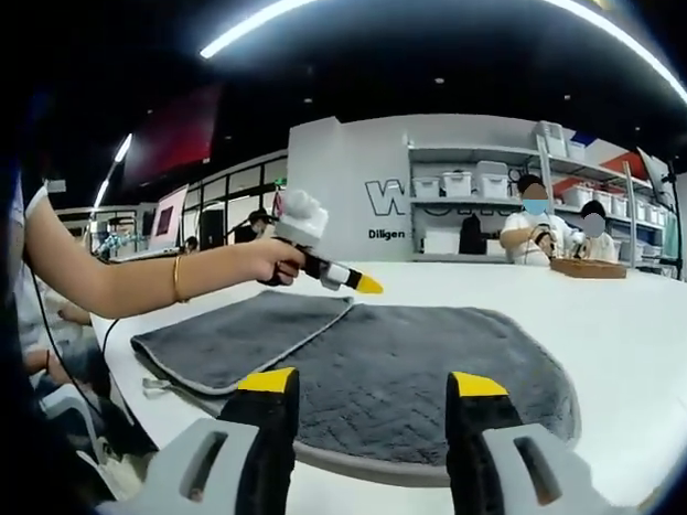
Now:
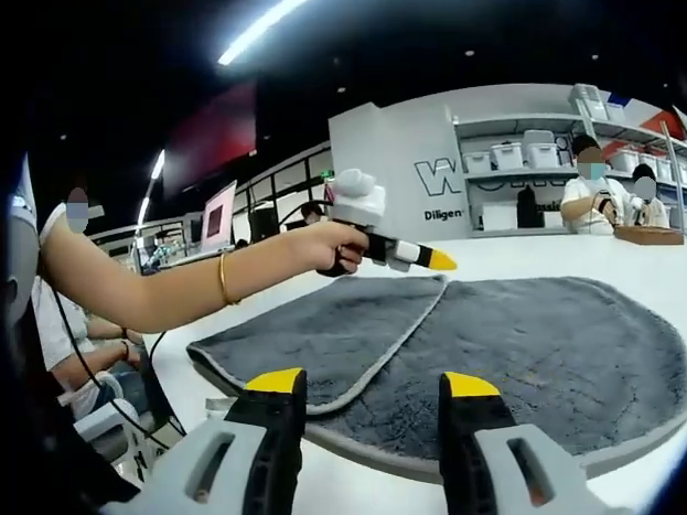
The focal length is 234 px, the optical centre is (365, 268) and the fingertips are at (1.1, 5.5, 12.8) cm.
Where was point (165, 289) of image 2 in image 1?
[126, 280]
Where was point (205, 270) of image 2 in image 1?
[162, 268]
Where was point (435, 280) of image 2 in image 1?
[343, 301]
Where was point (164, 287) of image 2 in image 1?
[126, 278]
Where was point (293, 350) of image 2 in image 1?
[206, 350]
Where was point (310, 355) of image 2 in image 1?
[220, 356]
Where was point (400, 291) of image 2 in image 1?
[310, 309]
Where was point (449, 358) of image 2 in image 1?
[324, 370]
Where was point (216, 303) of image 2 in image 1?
[167, 300]
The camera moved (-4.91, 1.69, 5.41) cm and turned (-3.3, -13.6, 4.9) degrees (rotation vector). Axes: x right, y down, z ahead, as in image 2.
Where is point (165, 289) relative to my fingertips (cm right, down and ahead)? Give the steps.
Match in image 1: (126, 280)
Lens distortion: too large to triangulate
Estimated depth ≈ 19.8 cm
Right of the camera ≈ -23.3 cm
Down from the camera ≈ 2.5 cm
From the fingertips = (right, down, depth) - fingertips = (-23.3, 2.5, 19.8) - (1.1, 5.5, 12.8) = (-24.4, -3.0, 7.0) cm
Would closing now pinch that exact spot? no
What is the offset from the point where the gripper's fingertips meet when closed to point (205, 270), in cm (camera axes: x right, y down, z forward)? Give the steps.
Match in image 1: (162, 268)
Lens distortion: too large to triangulate
Estimated depth ≈ 22.2 cm
Right of the camera ≈ -18.2 cm
Down from the camera ≈ 0.3 cm
From the fingertips = (right, down, depth) - fingertips = (-18.2, 0.3, 22.2) - (1.1, 5.5, 12.8) = (-19.3, -5.2, 9.4) cm
Would closing now pinch that exact spot? no
